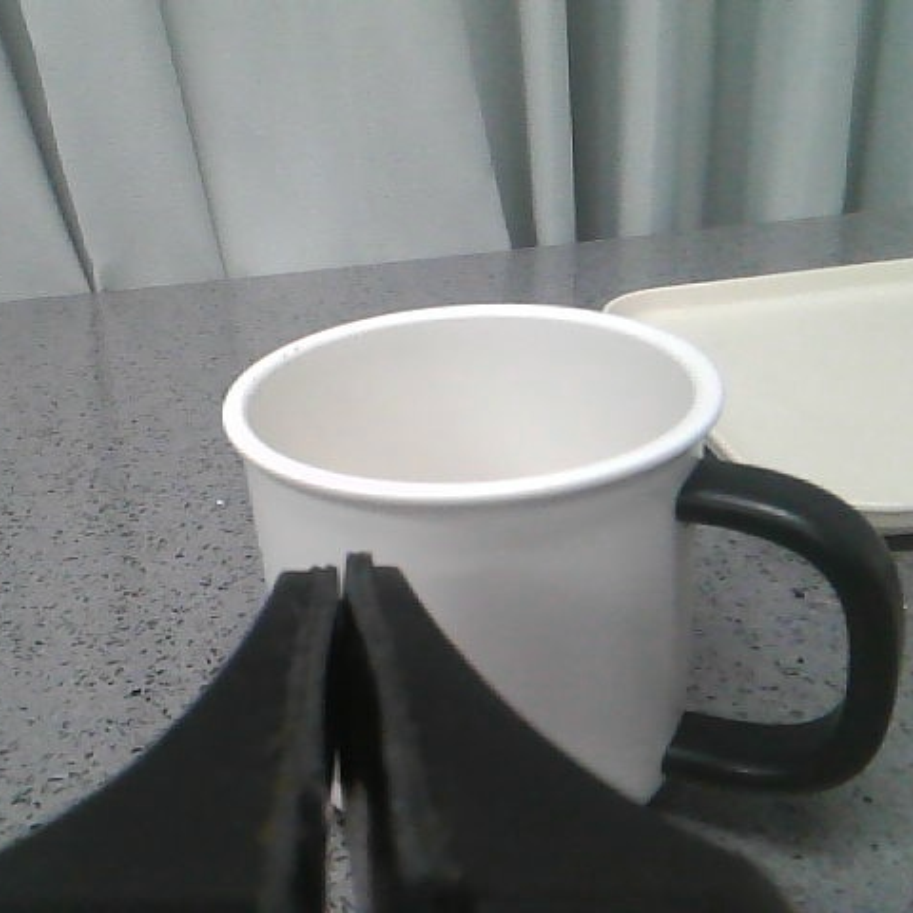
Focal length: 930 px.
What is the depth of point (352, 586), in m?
0.112
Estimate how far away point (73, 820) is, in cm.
6.4
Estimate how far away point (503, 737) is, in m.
0.077
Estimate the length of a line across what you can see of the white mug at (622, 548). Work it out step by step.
True span: about 13.2 cm
Edge pixels: (284, 346), (891, 710)
Span in the image = sqrt((891 - 284)^2 + (710 - 346)^2) = 708 px
